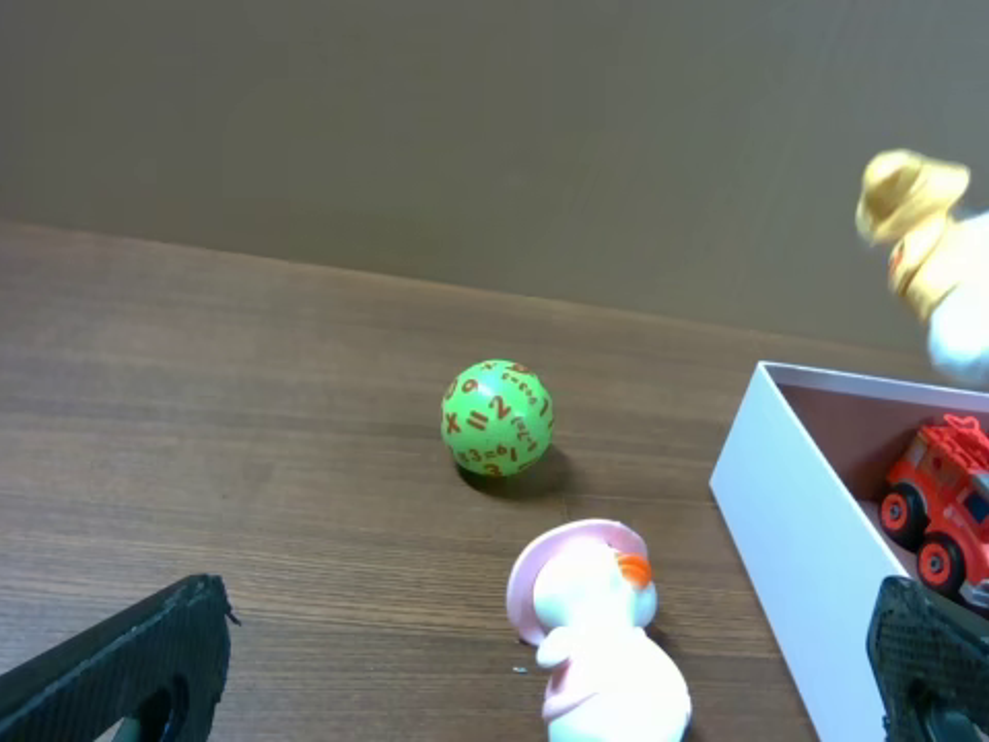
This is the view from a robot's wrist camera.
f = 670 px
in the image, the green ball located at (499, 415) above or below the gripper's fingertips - Above
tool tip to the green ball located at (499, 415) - 25.9 centimetres
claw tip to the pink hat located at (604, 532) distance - 20.4 centimetres
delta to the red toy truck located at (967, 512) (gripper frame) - Right: 22.6 centimetres / down: 15.7 centimetres / forward: 22.3 centimetres
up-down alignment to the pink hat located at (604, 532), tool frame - Down: 12.1 centimetres
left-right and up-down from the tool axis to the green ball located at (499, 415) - Left: 2.9 centimetres / down: 10.3 centimetres
